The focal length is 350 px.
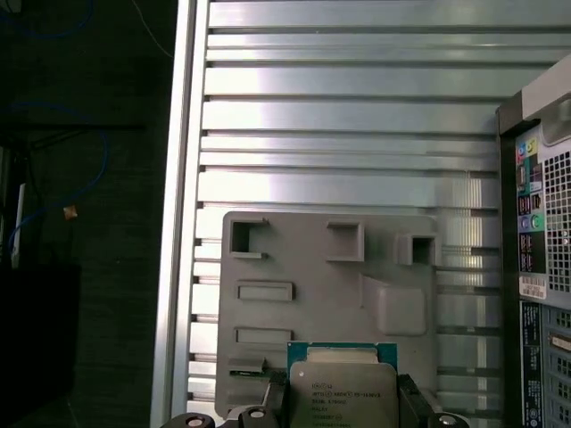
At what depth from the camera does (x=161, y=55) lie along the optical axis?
1.24m

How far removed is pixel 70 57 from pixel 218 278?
1307 mm

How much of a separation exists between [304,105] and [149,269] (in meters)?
0.96

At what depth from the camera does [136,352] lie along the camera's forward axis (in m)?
1.13

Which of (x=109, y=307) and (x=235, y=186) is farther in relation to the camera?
(x=109, y=307)

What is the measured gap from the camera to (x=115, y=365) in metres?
1.13

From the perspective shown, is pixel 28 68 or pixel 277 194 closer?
pixel 277 194

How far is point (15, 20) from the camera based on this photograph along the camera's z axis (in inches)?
51.32

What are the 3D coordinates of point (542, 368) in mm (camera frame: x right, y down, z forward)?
(237, 139, 321)

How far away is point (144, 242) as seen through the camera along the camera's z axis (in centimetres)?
117.2

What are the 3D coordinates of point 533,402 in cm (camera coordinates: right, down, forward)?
(22.8, 17.0, 32.0)

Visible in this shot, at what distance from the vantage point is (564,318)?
0.986ft

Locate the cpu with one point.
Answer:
[343,396]

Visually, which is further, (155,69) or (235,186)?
(155,69)

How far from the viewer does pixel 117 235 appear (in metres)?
1.18

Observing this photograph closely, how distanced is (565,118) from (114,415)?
1.34 meters

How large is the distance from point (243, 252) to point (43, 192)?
3.911 feet

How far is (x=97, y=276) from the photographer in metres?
1.17
